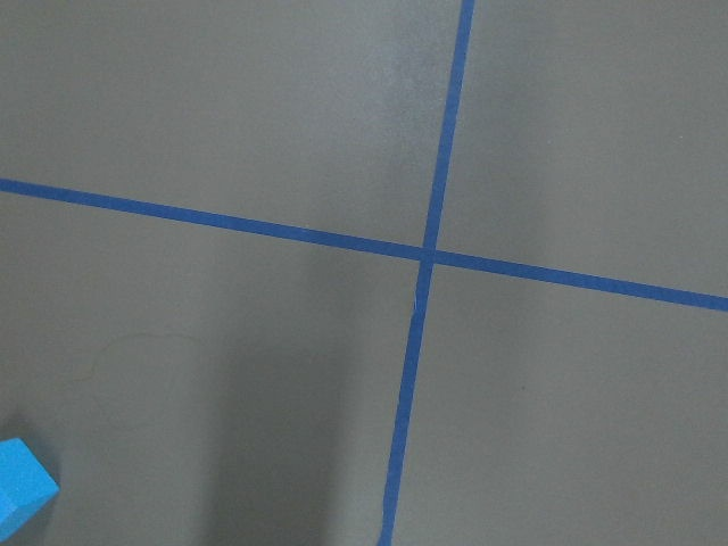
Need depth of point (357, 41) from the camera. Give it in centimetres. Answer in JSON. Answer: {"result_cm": 42.1}
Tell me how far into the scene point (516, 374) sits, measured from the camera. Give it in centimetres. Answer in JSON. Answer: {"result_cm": 38.2}
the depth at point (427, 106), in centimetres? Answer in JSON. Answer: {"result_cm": 41.2}
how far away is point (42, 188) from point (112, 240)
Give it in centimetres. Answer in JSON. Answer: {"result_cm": 7.2}
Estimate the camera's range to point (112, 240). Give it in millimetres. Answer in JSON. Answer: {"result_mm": 403}
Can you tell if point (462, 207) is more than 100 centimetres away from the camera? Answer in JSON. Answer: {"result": false}
